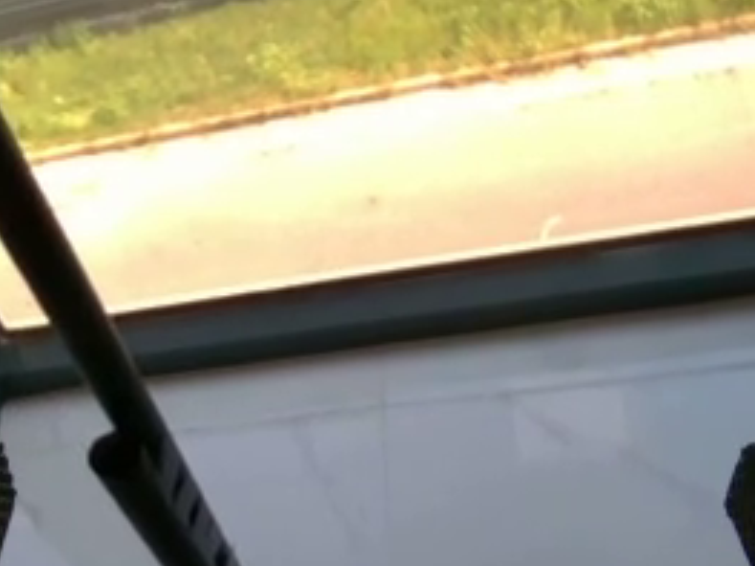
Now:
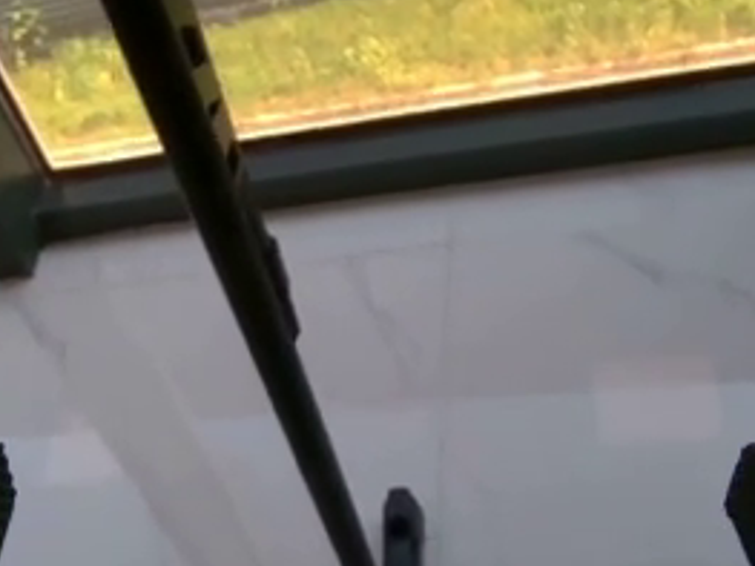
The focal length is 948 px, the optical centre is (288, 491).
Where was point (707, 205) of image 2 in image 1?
[610, 367]
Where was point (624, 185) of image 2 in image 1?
[536, 344]
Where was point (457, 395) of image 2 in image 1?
[399, 563]
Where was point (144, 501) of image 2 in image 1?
out of view
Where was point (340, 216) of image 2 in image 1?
[279, 374]
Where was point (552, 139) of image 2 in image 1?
[470, 305]
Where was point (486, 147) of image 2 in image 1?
[411, 313]
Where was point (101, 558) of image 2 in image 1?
out of view
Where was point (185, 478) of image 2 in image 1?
out of view
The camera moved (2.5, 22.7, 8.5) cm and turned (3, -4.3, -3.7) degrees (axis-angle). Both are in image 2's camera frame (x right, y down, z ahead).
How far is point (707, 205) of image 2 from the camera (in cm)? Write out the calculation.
In image 1: (610, 367)
Lens distortion: small
Without the rotation = (610, 367) rotated by (-3, 4.3, 3.7) degrees = (696, 438)
Shift in y = 438 − 205 = 233 px
Pixels from centre = 438 − 491 = -53 px
Depth = (focal length × move down − pixels from centre × move ahead) / shift = (948 × 22.7 − (-53) × 8.5) / 233 = (21519.6 − (-450.5)) / 233 = 21970.1 / 233 = 94.3 cm
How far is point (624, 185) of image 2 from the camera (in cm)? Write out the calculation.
In image 1: (536, 344)
Lens distortion: small
Without the rotation = (536, 344) rotated by (-3, 4.3, 3.7) degrees = (619, 411)
Shift in y = 411 − 185 = 226 px
Pixels from centre = 411 − 491 = -80 px
Depth = (focal length × move down − pixels from centre × move ahead) / shift = (948 × 22.7 − (-80) × 8.5) / 226 = (21519.6 − (-680)) / 226 = 22199.6 / 226 = 98.2 cm
